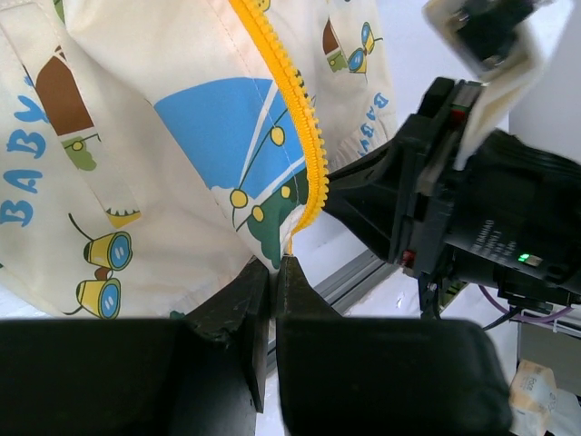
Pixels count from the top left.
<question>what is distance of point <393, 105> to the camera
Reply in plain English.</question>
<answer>Depth: 34 cm.</answer>
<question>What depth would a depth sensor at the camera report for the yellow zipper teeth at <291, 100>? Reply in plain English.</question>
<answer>Approximately 11 cm.</answer>
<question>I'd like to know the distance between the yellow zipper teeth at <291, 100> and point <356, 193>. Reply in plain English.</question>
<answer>I'd say 12 cm.</answer>
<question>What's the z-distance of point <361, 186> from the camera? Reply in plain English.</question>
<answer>Roughly 22 cm from the viewpoint.</answer>
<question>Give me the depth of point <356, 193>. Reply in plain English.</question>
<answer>Close to 22 cm.</answer>
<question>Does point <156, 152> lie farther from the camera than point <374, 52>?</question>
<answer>No.</answer>
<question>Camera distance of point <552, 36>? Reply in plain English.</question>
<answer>Somewhere near 12 cm.</answer>
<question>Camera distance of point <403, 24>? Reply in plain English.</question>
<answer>Roughly 36 cm.</answer>
